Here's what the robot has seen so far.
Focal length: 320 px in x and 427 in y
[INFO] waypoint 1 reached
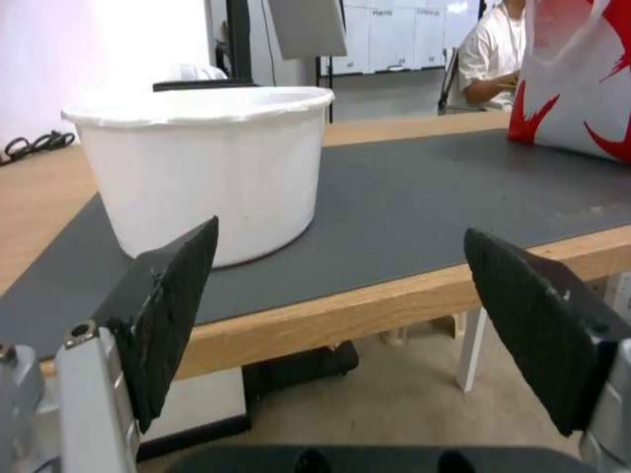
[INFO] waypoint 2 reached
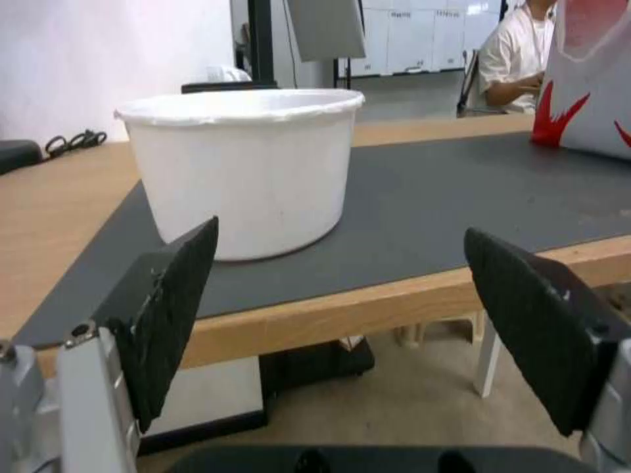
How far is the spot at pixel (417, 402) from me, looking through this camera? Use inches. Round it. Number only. 46
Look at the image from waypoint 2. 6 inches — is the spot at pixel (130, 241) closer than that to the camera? no
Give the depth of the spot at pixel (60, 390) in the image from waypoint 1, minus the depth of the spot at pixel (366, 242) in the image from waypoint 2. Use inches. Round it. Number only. -9
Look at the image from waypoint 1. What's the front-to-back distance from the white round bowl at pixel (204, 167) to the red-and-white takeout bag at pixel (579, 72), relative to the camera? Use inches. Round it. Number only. 8
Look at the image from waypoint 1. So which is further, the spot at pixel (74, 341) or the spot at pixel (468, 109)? spot at pixel (468, 109)
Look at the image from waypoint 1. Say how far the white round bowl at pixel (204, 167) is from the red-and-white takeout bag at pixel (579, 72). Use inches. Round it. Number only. 21
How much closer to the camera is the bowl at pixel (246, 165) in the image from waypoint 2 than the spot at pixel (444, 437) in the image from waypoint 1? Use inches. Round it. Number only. 31
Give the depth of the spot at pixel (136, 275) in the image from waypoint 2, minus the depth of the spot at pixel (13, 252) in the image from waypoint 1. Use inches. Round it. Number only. -8
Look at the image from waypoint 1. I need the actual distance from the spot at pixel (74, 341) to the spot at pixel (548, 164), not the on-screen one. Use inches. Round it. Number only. 23
